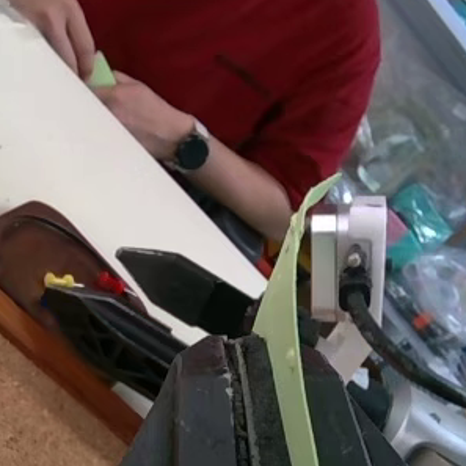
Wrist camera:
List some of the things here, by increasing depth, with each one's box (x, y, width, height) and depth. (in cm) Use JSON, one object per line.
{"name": "red push pin", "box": [97, 271, 30, 26], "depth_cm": 32.0}
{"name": "black wristwatch", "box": [166, 119, 44, 55], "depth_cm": 77.3}

